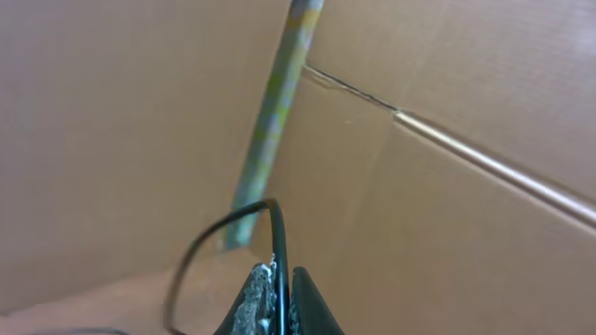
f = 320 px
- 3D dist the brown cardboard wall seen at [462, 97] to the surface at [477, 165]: 2.9 in
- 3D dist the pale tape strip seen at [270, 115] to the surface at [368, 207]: 10.2 in
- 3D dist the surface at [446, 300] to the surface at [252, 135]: 16.0 in
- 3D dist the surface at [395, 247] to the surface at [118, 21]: 17.9 in
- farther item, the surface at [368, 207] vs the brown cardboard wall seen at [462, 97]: the surface at [368, 207]
